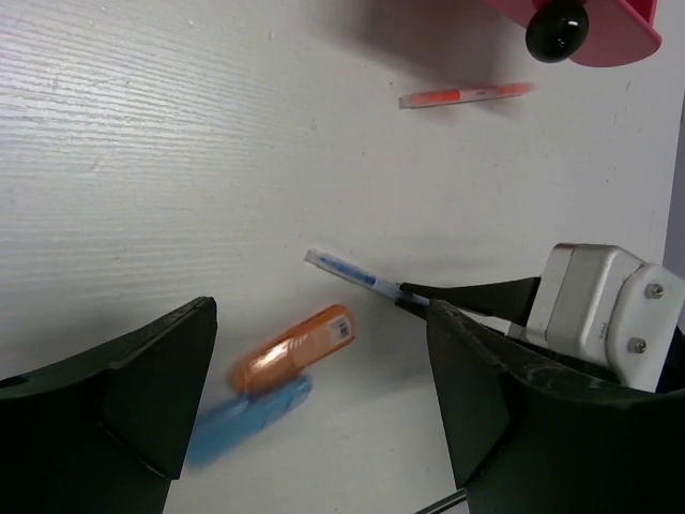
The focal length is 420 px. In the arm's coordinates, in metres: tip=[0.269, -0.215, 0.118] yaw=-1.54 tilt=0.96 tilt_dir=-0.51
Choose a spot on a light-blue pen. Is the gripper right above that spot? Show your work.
Light-blue pen: at (322, 259)
Where the gripper would land: (215, 275)
Gap right in the picture ≈ 0.070 m
Gap up in the picture ≈ 0.005 m
Picture right, in the arm's axes = (cos(yaw), sin(yaw)) = (cos(-1.54), sin(-1.54)) = (0.031, -1.000)
Picture up, in the arm's axes = (-sin(yaw), cos(yaw)) = (1.000, 0.031)
Move = gap right × picture right + gap up × picture up = 0.070 × (0.031, -1.000) + 0.005 × (1.000, 0.031) = (0.007, -0.070) m
Goal = tip + move = (0.269, -0.215) + (0.007, -0.070) = (0.276, -0.285) m
Distance to move = √(0.007² + (-0.070)²) = 0.070 m
Lined up (within 0.02 m)? 0.070 ≥ 0.02, so no
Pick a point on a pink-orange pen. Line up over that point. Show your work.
Pink-orange pen: at (431, 99)
Where the gripper would land: (215, 275)
Gap right in the picture ≈ 0.157 m
Gap up in the picture ≈ 0.116 m
Picture right, in the arm's axes = (cos(yaw), sin(yaw)) = (cos(-1.54), sin(-1.54)) = (0.031, -1.000)
Picture up, in the arm's axes = (-sin(yaw), cos(yaw)) = (1.000, 0.031)
Move = gap right × picture right + gap up × picture up = 0.157 × (0.031, -1.000) + 0.116 × (1.000, 0.031) = (0.121, -0.153) m
Goal = tip + move = (0.269, -0.215) + (0.121, -0.153) = (0.390, -0.368) m
Distance to move = √(0.121² + (-0.153)²) = 0.195 m
Already lined up (within 0.02 m)? 0.195 ≥ 0.02, so no
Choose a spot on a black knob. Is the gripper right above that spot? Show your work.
Black knob: at (558, 29)
Where the gripper would land: (215, 275)
Gap right in the picture ≈ 0.149 m
Gap up in the picture ≈ 0.130 m
Picture right, in the arm's axes = (cos(yaw), sin(yaw)) = (cos(-1.54), sin(-1.54)) = (0.031, -1.000)
Picture up, in the arm's axes = (-sin(yaw), cos(yaw)) = (1.000, 0.031)
Move = gap right × picture right + gap up × picture up = 0.149 × (0.031, -1.000) + 0.130 × (1.000, 0.031) = (0.135, -0.145) m
Goal = tip + move = (0.269, -0.215) + (0.135, -0.145) = (0.404, -0.360) m
Distance to move = √(0.135² + (-0.145)²) = 0.198 m
Lined up (within 0.02 m)? 0.198 ≥ 0.02, so no
